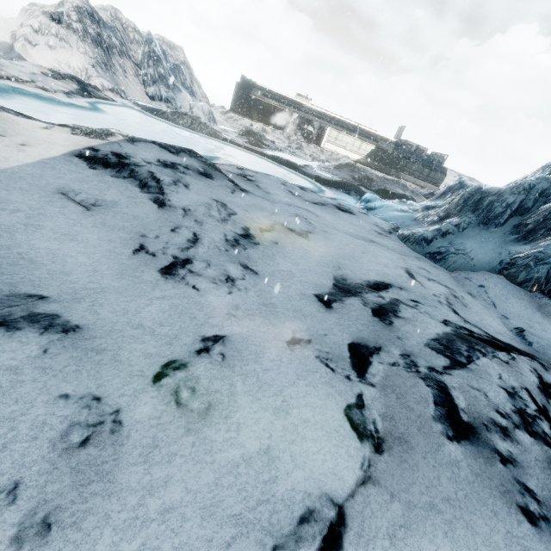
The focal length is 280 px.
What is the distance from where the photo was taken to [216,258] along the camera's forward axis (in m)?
4.98

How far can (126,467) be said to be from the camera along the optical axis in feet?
6.53

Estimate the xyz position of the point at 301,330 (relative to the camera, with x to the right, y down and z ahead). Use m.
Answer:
(0.39, 0.81, 4.10)

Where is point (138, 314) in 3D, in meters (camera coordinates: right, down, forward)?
(-1.67, 0.48, 3.36)

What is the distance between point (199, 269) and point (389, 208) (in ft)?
44.9

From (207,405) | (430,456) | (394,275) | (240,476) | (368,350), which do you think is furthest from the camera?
(394,275)

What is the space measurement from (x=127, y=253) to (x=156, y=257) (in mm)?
435

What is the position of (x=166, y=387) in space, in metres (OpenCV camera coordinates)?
(-1.03, 1.06, 2.59)

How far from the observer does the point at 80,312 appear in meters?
3.10

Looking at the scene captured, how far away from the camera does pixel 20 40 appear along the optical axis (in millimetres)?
18719

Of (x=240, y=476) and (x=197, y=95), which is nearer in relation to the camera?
(x=240, y=476)

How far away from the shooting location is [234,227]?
6367mm

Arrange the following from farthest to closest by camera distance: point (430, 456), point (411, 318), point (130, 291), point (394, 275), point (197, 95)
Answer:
1. point (197, 95)
2. point (394, 275)
3. point (411, 318)
4. point (130, 291)
5. point (430, 456)

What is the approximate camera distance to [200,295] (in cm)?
402

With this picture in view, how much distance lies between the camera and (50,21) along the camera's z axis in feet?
62.2

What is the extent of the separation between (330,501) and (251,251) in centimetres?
441

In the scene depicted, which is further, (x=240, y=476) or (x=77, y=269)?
(x=77, y=269)

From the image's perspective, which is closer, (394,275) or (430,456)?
(430,456)

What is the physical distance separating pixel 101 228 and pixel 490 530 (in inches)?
249

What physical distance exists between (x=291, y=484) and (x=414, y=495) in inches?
48.1

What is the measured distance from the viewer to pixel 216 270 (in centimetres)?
468

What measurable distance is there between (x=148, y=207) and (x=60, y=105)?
11997mm

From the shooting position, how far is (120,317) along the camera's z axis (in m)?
3.24
